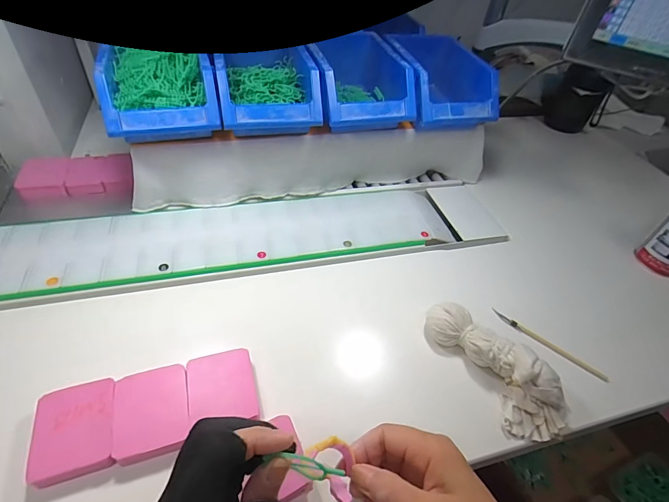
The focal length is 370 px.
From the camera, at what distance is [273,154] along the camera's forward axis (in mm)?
512

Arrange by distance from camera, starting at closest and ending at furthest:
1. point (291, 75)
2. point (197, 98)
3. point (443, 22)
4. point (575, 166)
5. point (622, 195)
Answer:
point (197, 98)
point (291, 75)
point (622, 195)
point (575, 166)
point (443, 22)

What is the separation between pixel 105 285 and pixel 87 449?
18.6 centimetres

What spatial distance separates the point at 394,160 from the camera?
1.948ft

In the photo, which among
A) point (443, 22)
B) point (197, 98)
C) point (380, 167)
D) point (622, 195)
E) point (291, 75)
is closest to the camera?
point (197, 98)

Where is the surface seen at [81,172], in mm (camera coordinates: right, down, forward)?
(-363, -113, 535)

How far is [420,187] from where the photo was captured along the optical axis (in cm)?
63.1

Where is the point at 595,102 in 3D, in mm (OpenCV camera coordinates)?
(564, -320, 806)

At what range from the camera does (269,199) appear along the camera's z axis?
0.560m

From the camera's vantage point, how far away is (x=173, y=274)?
17.41 inches

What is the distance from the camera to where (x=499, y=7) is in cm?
69.2

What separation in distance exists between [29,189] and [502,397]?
638 millimetres

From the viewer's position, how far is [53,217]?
518 mm

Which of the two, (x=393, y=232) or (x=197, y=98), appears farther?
(x=393, y=232)

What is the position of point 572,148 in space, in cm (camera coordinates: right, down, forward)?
(56.3, -24.2, 88.1)

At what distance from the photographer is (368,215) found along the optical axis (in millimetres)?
550

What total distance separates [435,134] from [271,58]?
0.270 metres

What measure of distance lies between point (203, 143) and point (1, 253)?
263 mm

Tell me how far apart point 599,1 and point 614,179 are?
0.450 m

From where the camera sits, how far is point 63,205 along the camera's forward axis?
1.710 feet

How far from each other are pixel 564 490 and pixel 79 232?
2.564ft

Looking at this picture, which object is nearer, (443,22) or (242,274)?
(242,274)

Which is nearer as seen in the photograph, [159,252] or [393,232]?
[159,252]
